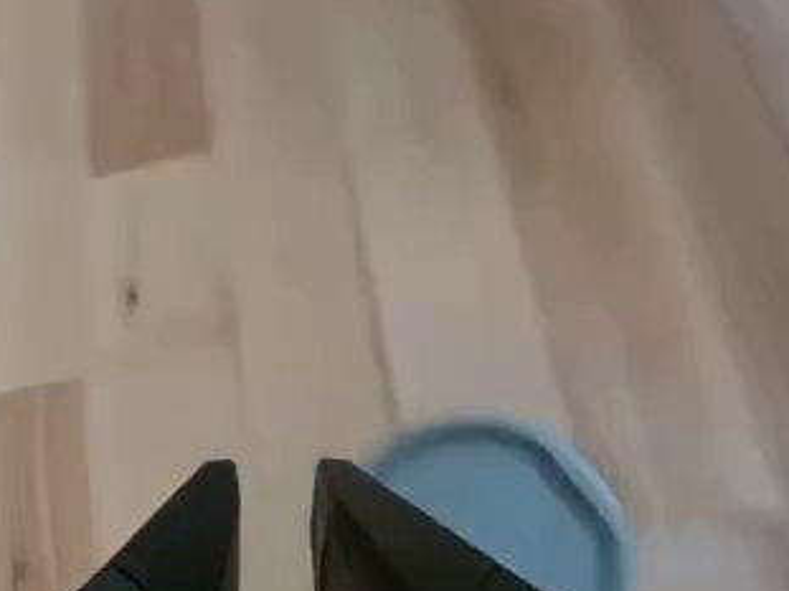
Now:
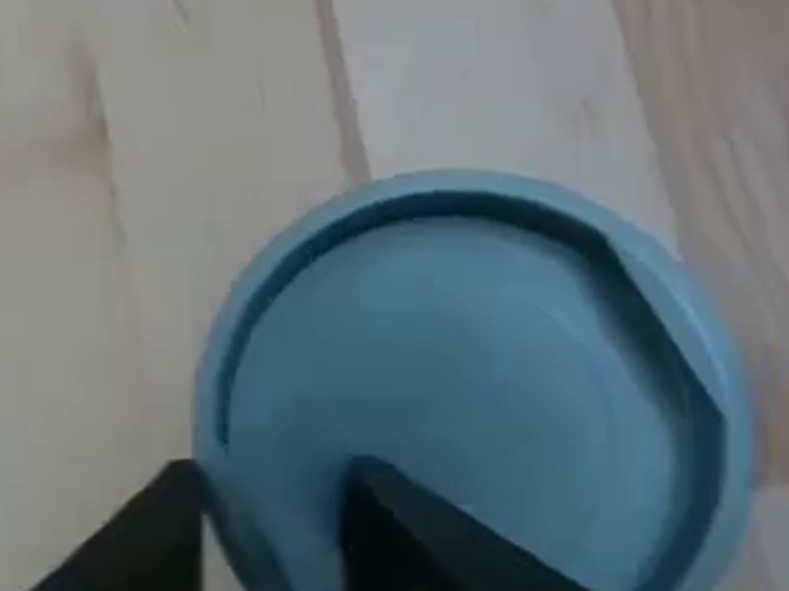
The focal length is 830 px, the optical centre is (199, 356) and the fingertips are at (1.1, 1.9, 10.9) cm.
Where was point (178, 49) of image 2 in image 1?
[279, 292]
